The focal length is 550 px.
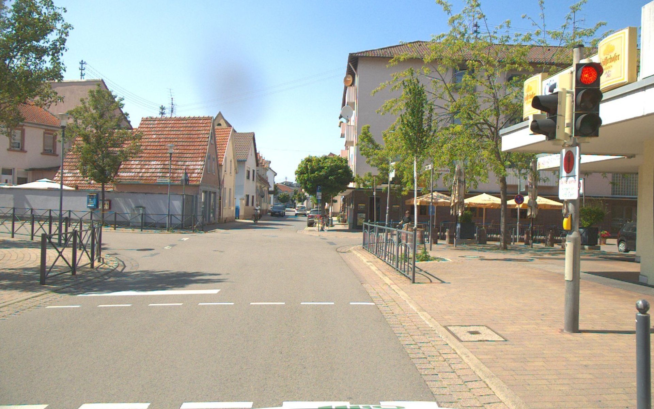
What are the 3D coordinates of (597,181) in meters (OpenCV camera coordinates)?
(19.59, -1.35, 40.63)

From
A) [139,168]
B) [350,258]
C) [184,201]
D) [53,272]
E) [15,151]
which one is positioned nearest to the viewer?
[53,272]

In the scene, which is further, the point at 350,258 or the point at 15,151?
the point at 15,151

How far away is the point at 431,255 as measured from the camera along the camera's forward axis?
1645cm

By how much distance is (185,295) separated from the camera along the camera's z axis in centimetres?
914

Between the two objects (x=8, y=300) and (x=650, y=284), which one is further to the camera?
(x=650, y=284)

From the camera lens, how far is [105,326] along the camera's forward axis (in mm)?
6691

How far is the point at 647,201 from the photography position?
428 inches

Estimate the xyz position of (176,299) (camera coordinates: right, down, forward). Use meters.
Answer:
(-2.47, 1.49, 8.74)

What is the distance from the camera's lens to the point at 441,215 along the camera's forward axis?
1594 inches

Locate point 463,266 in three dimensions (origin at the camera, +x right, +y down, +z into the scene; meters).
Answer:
(3.20, 1.51, 13.49)

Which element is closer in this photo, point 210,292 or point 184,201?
point 210,292

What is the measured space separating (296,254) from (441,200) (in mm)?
17268

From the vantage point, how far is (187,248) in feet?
65.4

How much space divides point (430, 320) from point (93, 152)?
29600mm

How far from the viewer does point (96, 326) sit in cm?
677

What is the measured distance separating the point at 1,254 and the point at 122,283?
789cm

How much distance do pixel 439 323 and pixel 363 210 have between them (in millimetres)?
33405

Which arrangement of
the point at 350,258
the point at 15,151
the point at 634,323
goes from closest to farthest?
the point at 634,323
the point at 350,258
the point at 15,151

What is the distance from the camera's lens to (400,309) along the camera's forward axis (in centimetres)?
790

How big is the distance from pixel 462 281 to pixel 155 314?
5.88m

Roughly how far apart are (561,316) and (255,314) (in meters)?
4.06

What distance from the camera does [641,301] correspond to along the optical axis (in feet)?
27.5
